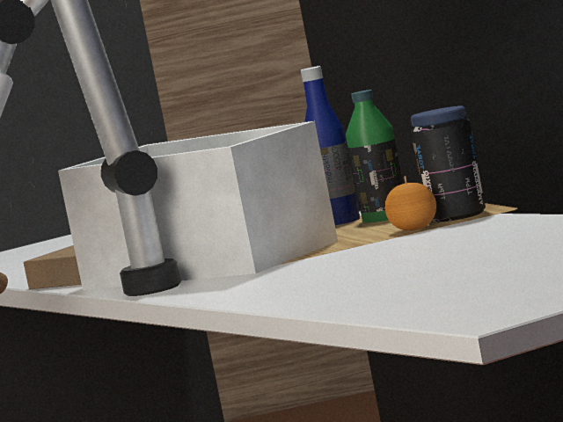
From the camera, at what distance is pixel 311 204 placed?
10.327 feet

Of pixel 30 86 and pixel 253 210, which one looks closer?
pixel 253 210

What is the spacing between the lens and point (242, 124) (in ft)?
19.96

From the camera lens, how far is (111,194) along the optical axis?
3141 mm

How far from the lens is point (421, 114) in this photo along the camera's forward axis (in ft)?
10.43

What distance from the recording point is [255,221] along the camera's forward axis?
3.04m

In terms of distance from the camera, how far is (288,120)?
6098 mm

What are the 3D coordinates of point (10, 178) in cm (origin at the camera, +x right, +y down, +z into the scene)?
(-46.0, -5.5, 392.3)

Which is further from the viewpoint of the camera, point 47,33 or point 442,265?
point 47,33

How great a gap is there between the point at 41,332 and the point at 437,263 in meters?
1.30

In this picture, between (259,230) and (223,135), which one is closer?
(259,230)

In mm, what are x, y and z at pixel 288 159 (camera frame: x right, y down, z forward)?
(10, -69, 3114)

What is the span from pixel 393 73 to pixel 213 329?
125.5cm

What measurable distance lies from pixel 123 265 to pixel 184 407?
96.6 cm

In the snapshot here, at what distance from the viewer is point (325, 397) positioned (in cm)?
617.6

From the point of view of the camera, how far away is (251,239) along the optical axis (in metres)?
3.03

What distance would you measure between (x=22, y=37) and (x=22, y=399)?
109.6cm

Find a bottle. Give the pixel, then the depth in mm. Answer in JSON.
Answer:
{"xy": [372, 157], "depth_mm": 3305}
